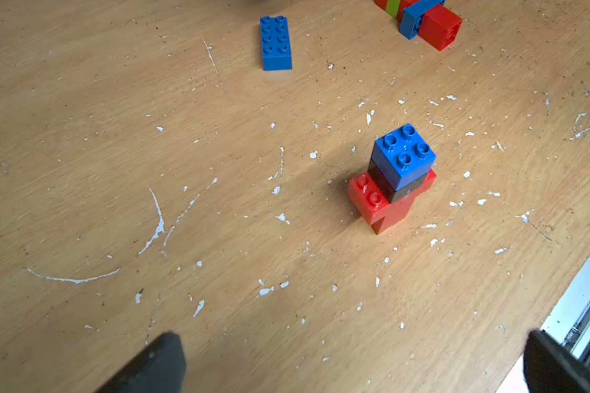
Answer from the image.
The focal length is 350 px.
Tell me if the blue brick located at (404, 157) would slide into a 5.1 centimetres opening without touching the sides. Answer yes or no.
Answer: Yes
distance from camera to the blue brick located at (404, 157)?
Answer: 23.4 centimetres
